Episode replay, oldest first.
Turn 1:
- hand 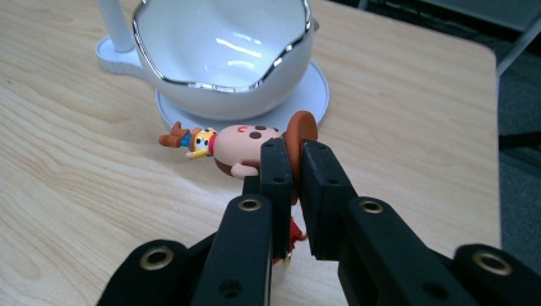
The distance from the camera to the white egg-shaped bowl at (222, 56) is 10 inches.
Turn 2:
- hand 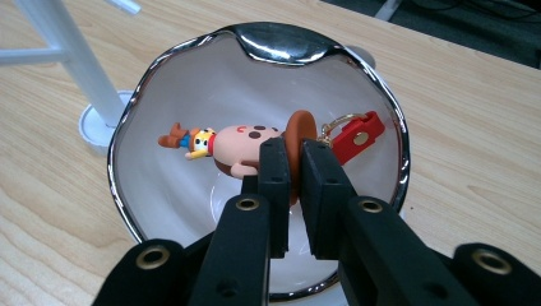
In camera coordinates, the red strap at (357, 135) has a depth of 5 inches.
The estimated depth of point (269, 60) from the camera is 5 inches.
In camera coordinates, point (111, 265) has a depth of 7 inches.
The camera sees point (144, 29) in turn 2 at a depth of 12 inches.
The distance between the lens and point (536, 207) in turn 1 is 38 inches.
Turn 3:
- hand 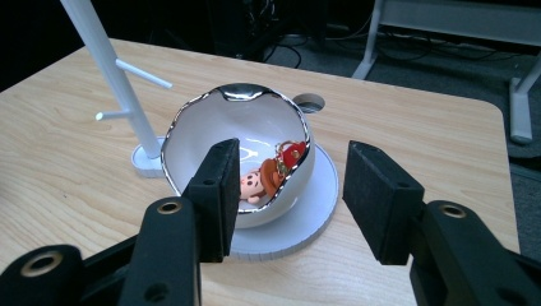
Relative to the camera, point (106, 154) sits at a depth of 15 inches.
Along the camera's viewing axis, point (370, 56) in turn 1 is 13 inches out.
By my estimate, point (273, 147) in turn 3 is 11 inches from the camera.
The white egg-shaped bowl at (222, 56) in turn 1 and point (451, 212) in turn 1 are 9 inches apart.
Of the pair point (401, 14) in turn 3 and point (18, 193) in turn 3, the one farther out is point (401, 14) in turn 3.
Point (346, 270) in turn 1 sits 3 inches from the camera.
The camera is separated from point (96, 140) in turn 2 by 8 inches.
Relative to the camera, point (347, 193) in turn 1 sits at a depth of 3 inches.
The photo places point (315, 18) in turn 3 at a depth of 58 inches.
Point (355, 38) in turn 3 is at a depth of 72 inches.
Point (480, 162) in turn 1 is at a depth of 10 inches.
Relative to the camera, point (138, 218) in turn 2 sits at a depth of 5 inches.
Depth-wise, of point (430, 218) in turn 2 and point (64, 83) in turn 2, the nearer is point (430, 218) in turn 2.
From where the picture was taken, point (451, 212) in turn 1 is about 9 inches away.
